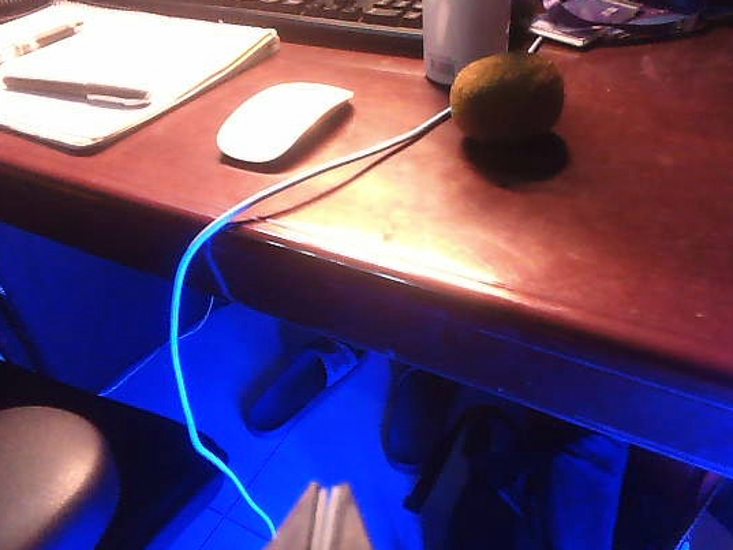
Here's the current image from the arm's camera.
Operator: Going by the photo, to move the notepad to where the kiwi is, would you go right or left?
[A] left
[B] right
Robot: [B] right
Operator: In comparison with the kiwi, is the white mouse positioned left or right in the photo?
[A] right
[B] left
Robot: [B] left
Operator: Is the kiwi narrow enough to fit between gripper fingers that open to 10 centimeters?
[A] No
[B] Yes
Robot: [B] Yes
